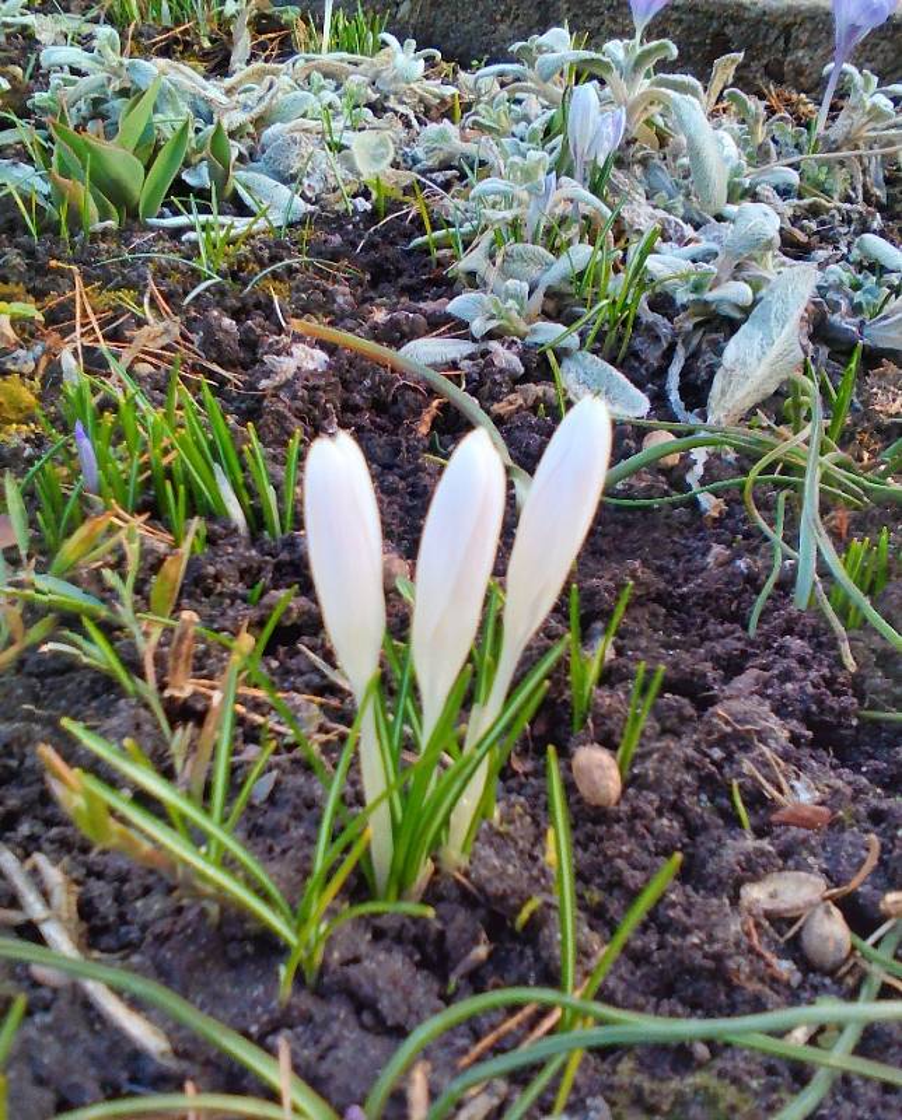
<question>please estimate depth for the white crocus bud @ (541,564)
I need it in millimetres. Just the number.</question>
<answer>326</answer>
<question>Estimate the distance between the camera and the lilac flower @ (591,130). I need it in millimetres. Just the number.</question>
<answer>611</answer>
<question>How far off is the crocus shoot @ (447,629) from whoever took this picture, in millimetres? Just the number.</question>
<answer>328</answer>
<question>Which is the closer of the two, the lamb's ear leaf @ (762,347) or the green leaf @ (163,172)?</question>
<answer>lamb's ear leaf</answer>
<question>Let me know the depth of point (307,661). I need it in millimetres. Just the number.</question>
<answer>424</answer>
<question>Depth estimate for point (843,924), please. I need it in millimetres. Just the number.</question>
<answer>370</answer>
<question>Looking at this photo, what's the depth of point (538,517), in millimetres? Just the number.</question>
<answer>322</answer>
